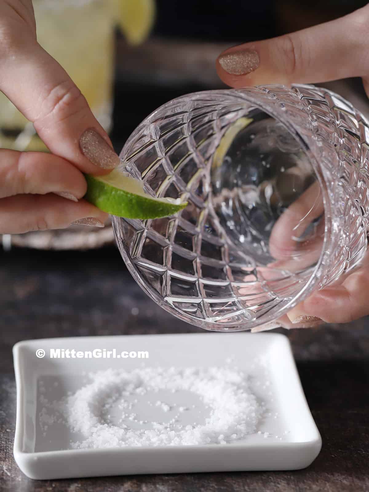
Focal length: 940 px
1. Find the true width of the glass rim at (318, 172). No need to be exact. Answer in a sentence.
The physical width of the glass rim at (318, 172) comes out to 9 cm.
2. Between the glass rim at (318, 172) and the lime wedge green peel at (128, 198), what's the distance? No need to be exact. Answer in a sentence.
The 3D distance between the glass rim at (318, 172) and the lime wedge green peel at (128, 198) comes to 7 cm.
